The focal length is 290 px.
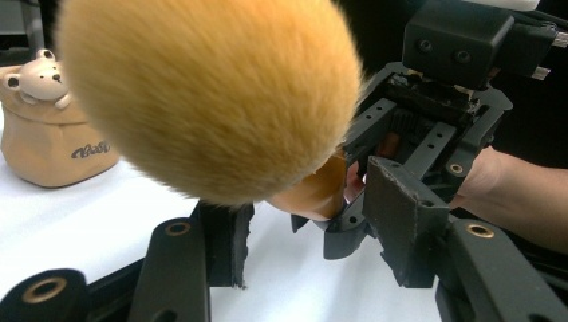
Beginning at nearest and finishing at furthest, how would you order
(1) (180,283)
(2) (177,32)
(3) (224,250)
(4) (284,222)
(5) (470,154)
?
(2) (177,32), (1) (180,283), (3) (224,250), (5) (470,154), (4) (284,222)

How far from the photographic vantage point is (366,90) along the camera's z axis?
173 mm

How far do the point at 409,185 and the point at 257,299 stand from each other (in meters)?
0.167

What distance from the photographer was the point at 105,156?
25.4 centimetres

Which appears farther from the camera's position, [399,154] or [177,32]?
[399,154]

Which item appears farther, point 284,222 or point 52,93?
point 284,222

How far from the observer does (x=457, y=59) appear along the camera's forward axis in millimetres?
134

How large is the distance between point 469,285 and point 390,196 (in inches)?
1.37

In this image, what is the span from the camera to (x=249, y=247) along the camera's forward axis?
0.250m

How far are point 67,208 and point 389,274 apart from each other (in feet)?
0.931

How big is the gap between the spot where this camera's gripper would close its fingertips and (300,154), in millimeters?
76

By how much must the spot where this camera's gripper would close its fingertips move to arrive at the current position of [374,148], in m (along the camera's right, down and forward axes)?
(0.047, -0.016, 0.068)

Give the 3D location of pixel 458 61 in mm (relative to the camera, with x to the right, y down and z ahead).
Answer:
(81, -47, 134)

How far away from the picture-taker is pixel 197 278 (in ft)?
0.203

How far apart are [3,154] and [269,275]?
0.230m

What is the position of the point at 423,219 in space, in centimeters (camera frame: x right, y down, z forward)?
(3.9, 1.6, 8.1)

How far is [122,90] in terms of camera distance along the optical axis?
30mm

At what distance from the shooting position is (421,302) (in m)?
0.262

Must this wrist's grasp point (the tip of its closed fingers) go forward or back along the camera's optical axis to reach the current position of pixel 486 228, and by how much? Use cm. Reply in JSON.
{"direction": "back", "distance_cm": 3.6}

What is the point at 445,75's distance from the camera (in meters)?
0.150

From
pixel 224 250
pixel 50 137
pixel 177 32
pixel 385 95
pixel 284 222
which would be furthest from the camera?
pixel 284 222

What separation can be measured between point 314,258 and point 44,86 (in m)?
0.240

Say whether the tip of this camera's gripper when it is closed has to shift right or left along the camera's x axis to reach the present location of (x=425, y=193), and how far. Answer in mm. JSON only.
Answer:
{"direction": "right", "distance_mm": 32}

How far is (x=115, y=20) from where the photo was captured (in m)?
0.028

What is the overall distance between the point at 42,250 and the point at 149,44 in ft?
0.770

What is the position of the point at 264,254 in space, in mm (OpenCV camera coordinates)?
(-17, 80, 249)

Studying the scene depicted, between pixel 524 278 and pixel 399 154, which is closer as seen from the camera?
pixel 524 278
